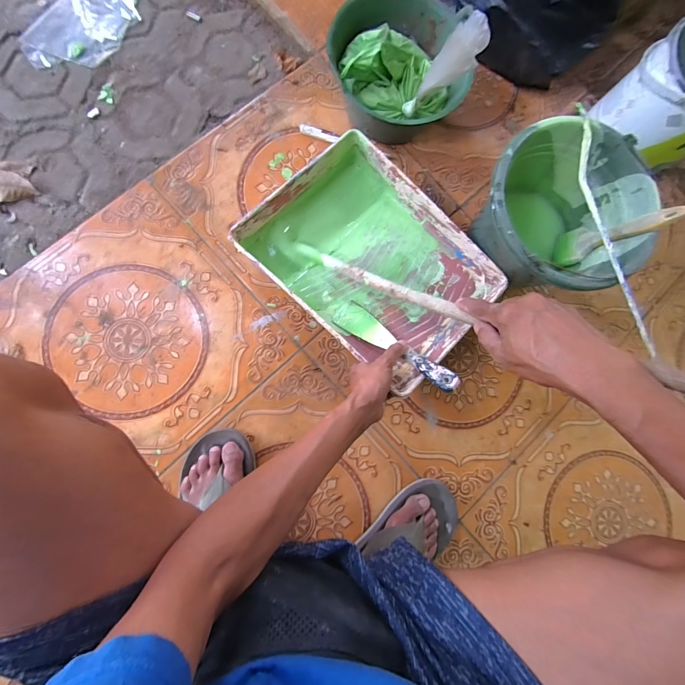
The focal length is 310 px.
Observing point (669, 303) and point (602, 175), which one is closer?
point (602, 175)

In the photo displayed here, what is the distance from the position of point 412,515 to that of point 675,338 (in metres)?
0.64

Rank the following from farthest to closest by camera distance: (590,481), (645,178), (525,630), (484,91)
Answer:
(484,91) → (590,481) → (645,178) → (525,630)

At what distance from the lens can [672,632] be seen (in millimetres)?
202

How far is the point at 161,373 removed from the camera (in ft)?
1.66

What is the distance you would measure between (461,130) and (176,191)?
55.8cm

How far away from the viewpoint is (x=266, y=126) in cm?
57.7

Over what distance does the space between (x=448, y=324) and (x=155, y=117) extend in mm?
658

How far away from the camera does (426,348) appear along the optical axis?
48.1 centimetres

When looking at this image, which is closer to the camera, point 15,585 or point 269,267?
point 15,585

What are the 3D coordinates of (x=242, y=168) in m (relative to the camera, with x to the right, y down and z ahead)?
(-0.182, -0.314, 0.563)

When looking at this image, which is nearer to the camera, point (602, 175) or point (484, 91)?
point (602, 175)

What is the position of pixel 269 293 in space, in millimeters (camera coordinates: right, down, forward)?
(-128, -85, 542)

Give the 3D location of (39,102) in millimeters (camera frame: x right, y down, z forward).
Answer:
(-556, -439, 564)

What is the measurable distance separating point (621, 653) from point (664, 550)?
88 millimetres

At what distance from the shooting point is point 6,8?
57.4 cm

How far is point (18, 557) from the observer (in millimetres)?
178

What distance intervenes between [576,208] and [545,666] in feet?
2.01

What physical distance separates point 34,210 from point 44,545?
61.9cm

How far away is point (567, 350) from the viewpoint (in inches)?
10.05

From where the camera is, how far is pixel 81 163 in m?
0.56

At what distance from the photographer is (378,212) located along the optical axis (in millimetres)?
556

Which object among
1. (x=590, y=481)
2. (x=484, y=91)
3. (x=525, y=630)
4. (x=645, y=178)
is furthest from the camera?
(x=484, y=91)
